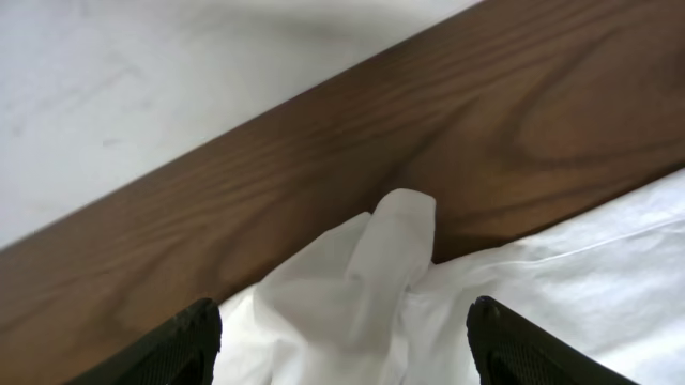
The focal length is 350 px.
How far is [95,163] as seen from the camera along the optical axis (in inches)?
9.71

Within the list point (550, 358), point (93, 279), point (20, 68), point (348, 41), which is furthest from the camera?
point (93, 279)

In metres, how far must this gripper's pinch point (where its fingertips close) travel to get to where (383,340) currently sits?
0.092

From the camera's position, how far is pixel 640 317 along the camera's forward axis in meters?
0.161

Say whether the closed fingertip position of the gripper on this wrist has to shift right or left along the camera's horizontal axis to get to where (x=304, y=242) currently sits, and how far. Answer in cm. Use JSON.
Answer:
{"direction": "left", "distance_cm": 2.5}

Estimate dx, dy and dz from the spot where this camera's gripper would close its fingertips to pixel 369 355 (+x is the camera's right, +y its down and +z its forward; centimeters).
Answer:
(1.3, 4.7, 7.8)

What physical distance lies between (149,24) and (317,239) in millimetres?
147

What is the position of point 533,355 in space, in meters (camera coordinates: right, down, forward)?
(0.036, 0.031, 0.066)

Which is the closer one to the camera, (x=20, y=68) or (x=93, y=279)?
(x=20, y=68)

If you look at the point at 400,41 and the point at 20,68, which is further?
the point at 400,41

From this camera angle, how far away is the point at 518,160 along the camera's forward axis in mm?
200

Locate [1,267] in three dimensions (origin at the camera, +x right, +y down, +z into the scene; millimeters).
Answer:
(-287, 62, 288)

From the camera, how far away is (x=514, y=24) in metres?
0.226

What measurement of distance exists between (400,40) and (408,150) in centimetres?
8.5

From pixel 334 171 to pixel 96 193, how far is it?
0.197 metres

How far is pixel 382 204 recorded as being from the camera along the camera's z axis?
0.665ft

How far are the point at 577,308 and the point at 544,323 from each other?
0.017 meters

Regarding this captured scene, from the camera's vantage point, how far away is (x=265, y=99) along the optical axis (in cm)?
25.1

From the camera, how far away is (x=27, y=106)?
0.192m

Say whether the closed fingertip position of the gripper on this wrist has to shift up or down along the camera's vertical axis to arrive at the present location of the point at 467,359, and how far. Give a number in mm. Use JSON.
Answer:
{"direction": "down", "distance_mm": 49}

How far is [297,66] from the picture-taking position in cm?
23.4

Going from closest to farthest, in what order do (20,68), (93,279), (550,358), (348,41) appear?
(550,358)
(20,68)
(348,41)
(93,279)

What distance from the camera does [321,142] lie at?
0.239 m

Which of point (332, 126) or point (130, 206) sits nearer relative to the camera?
point (332, 126)

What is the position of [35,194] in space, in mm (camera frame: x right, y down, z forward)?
(-228, 1, 253)

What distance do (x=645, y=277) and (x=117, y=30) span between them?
0.287 m

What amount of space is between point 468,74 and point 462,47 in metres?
0.022
